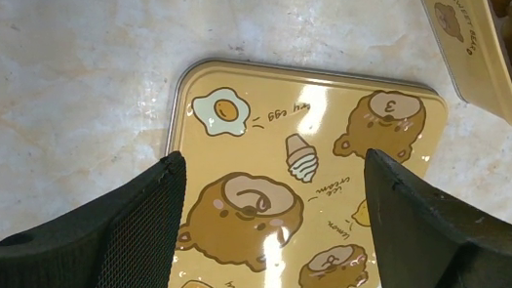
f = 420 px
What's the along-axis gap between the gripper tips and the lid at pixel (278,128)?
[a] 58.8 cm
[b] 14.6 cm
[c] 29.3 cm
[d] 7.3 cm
d
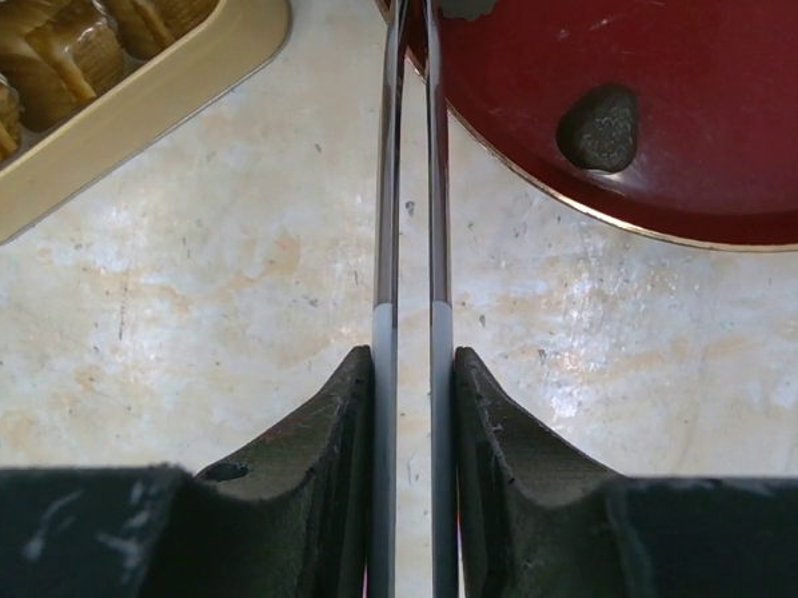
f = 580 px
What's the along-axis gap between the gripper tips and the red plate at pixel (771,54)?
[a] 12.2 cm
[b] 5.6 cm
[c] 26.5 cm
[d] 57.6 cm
a
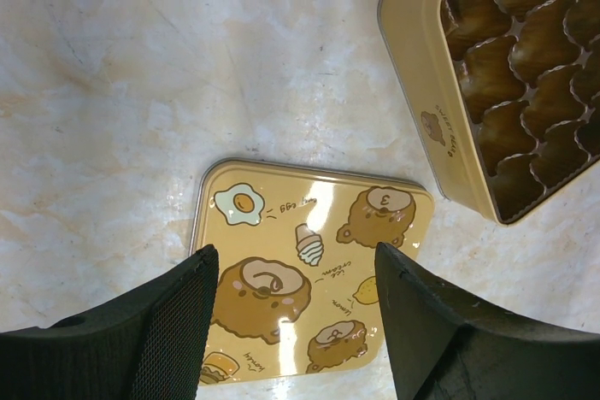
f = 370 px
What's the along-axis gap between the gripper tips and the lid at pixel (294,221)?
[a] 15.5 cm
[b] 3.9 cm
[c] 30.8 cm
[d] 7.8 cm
d
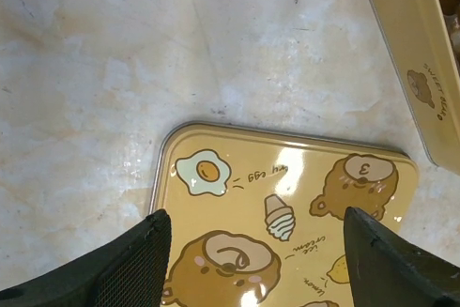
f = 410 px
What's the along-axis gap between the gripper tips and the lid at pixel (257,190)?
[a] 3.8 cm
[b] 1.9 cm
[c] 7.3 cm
c
